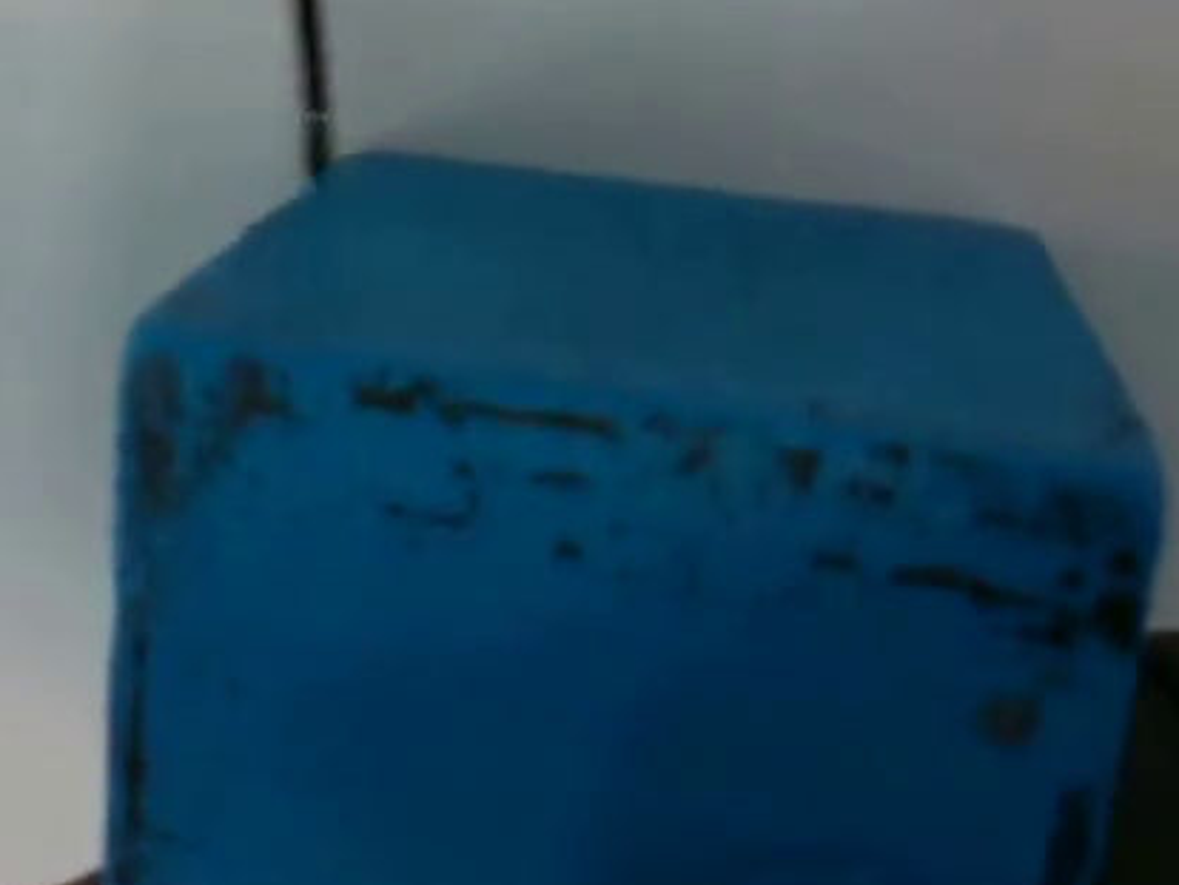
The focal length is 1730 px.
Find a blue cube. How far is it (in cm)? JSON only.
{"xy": [625, 559], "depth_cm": 8.6}
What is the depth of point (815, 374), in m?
0.089
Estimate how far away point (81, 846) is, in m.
0.156
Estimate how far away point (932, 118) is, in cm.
12.7
